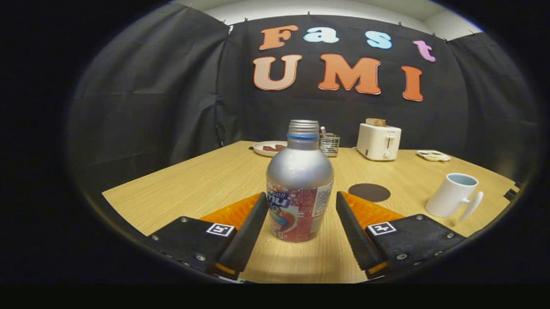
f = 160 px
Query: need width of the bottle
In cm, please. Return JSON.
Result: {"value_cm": 6.6}
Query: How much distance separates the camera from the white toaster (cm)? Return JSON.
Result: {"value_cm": 56.2}
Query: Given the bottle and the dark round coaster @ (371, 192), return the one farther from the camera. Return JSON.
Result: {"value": "dark round coaster"}
